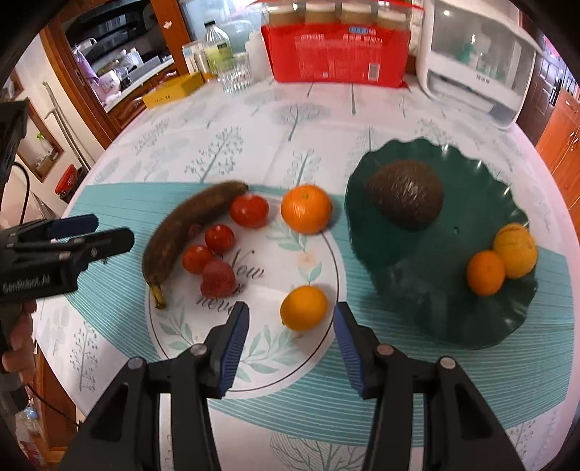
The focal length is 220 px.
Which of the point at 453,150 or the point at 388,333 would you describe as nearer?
the point at 388,333

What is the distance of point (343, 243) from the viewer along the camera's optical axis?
7.79 inches

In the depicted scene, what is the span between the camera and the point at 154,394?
0.201ft

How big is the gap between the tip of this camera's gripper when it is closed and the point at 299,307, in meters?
0.02

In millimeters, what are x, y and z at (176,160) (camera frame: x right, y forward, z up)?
(-180, 296, 140)

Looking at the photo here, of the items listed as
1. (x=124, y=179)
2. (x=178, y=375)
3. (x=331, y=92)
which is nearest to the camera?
(x=178, y=375)

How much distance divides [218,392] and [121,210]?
333 mm

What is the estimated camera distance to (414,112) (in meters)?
0.29

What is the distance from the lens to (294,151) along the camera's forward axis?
0.26 meters

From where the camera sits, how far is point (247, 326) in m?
0.11

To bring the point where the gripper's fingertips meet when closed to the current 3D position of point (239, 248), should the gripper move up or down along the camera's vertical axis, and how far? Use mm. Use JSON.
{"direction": "up", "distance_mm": 37}

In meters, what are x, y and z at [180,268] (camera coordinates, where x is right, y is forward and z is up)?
(-0.113, 0.207, -0.020)

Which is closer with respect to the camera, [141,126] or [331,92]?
[331,92]

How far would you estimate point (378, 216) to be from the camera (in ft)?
0.63

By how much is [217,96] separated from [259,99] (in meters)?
0.13

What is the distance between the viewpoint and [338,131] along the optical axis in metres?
0.28

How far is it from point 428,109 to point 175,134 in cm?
48.5

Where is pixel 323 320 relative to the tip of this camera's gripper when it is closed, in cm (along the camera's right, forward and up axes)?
(2.5, 4.0, -2.1)

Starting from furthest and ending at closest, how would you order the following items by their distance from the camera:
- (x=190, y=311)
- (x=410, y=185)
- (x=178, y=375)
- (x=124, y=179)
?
(x=124, y=179), (x=190, y=311), (x=410, y=185), (x=178, y=375)

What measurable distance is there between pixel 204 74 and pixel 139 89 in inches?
42.30

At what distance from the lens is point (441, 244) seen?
0.571 feet

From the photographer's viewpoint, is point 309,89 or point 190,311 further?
point 309,89

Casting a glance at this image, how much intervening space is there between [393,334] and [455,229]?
12.4 centimetres

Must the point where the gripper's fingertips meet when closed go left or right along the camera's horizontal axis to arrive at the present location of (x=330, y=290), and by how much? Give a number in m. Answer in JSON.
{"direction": "right", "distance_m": 0.032}

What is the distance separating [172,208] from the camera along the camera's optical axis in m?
0.25

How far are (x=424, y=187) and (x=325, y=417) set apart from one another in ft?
0.65

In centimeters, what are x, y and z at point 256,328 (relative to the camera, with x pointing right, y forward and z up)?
(-2.8, 17.3, -6.5)
